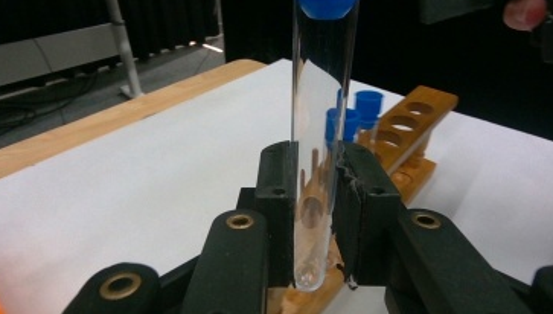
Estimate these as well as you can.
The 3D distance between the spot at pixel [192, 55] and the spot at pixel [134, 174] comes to 213.3 cm.
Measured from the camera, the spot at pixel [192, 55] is 228.7 cm away.
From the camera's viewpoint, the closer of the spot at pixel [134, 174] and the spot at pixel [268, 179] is the spot at pixel [268, 179].
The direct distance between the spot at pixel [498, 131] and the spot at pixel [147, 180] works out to 41.0 cm.
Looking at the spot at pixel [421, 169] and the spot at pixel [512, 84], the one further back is the spot at pixel [512, 84].
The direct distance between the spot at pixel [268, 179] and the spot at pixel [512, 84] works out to 88.5 cm.
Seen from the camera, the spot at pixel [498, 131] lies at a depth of 40.0 cm.
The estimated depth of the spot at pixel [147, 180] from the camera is 32.0 cm.
